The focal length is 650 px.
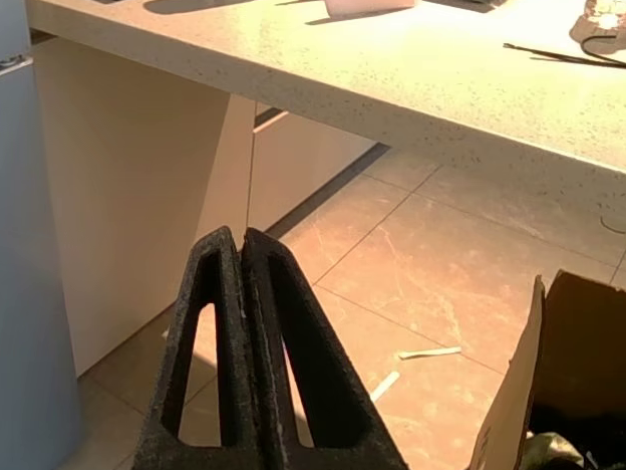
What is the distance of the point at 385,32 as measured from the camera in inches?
29.07

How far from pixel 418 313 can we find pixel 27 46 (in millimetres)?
1103

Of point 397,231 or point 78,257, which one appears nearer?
point 78,257

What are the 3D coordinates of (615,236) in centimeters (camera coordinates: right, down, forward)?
(77.4, 0.8, 190.1)

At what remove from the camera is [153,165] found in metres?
1.129

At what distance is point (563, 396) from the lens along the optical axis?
4.076 ft

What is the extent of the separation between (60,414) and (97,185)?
1.311ft

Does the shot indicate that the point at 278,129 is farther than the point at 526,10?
Yes

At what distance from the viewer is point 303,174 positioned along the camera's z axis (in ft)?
5.445

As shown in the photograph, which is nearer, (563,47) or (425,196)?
(563,47)

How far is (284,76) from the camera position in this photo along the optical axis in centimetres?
63.2

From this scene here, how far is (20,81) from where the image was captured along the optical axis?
28.91 inches

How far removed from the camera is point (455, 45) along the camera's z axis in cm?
72.5

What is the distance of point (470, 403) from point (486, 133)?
3.082 ft

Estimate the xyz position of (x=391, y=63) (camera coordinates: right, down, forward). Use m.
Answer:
(0.071, -0.166, 0.670)

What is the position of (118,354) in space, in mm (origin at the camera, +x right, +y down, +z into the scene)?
(-416, 253, 1329)

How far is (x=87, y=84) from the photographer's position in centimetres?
92.2

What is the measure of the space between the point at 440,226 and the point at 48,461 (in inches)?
46.85

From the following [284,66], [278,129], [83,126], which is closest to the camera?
[284,66]

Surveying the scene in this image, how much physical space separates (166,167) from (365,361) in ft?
2.006

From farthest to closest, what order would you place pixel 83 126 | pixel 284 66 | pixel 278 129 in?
pixel 278 129 > pixel 83 126 > pixel 284 66

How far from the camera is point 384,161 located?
2071mm

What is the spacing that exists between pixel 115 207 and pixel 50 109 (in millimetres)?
242
